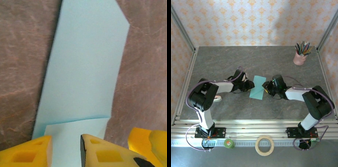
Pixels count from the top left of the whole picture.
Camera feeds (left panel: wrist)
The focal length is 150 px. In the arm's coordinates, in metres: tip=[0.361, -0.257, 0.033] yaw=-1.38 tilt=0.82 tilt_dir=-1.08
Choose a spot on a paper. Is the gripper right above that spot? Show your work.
Paper: at (85, 73)
Going straight down, the gripper lands at: (50, 133)
Offset right in the image ≈ 0.039 m
Offset up in the image ≈ 0.039 m
Image right, in the arm's axes = (cos(yaw), sin(yaw)) = (cos(-1.38), sin(-1.38)) = (0.190, -0.982)
Image up, in the arm's axes = (-sin(yaw), cos(yaw)) = (0.982, 0.190)
Move = offset right × image right + offset up × image up = 0.039 × (0.190, -0.982) + 0.039 × (0.982, 0.190) = (0.046, -0.031) m
Target = tip + move = (0.361, -0.257) + (0.046, -0.031) = (0.407, -0.288) m
Distance to move = √(0.046² + (-0.031)²) = 0.055 m
Lined up (within 0.02 m)? 0.055 ≥ 0.02, so no
